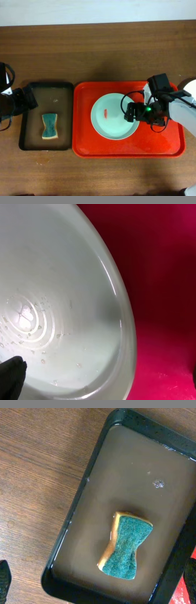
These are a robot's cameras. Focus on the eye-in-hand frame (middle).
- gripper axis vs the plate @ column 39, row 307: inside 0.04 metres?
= No.
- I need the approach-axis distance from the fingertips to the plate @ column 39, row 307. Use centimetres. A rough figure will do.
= 4
